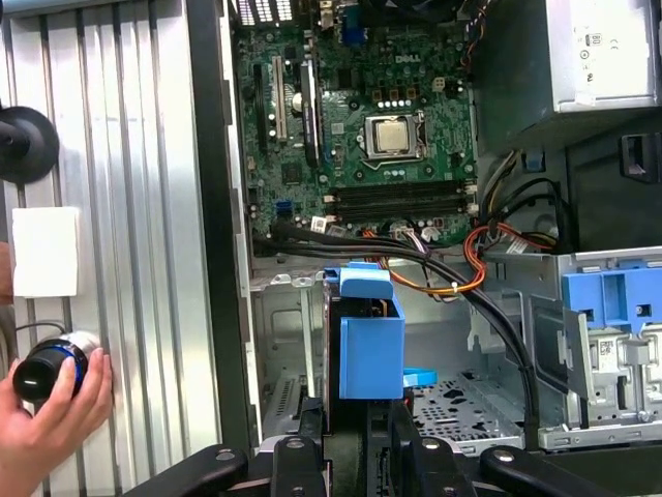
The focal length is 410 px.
[request] Is pixel 49,199 farther from the camera than pixel 645,77, or is it the other way around?
[reply] pixel 49,199
[request] How far does pixel 276,279 lie from the point of view of this shot? Use inches. Number only.
[reply] 11.6
[request] Let me know the depth of pixel 54,451. Use inches. Number only.
[reply] 15.8
[request] What's the camera's distance to pixel 24,100? Use inches. Number only.
[reply] 17.5
[request] How far does the camera sit from pixel 557,332? Use inches. Number only.
[reply] 11.9
[request] Between pixel 645,77 and pixel 276,279, how far is it? Use inches. Number only.
[reply] 12.2
